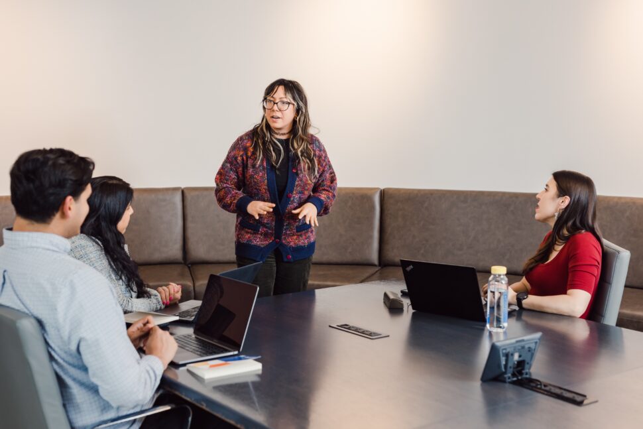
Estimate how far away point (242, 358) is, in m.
1.945
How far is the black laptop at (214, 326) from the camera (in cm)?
210.0
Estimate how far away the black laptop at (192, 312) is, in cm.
251.0
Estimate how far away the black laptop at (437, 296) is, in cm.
245.3
